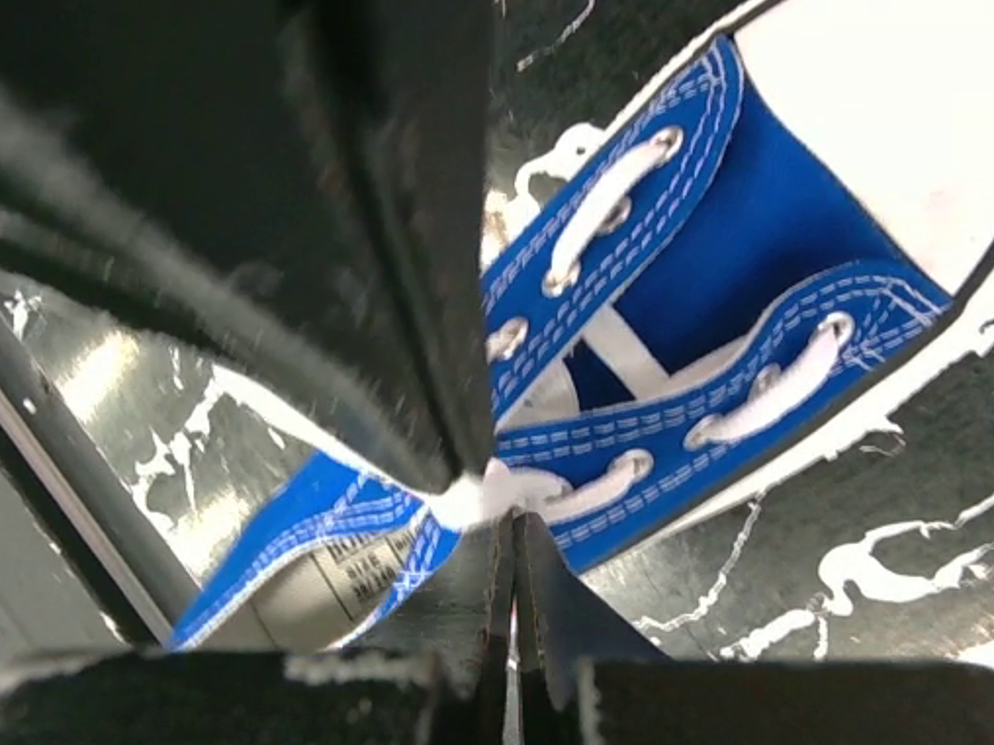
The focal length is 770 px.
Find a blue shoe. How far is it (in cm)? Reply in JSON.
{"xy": [809, 216], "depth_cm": 14.8}
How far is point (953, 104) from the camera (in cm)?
13.9
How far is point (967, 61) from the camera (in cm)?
13.8
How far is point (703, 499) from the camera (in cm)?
18.2
